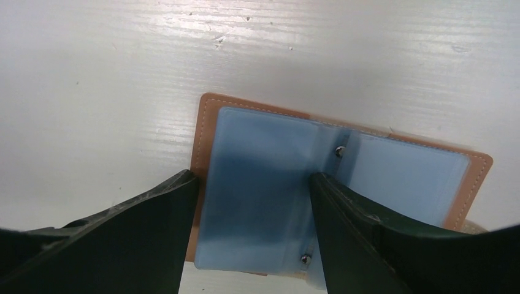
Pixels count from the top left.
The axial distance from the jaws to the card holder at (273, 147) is 0.8 centimeters.
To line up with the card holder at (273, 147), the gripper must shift right.
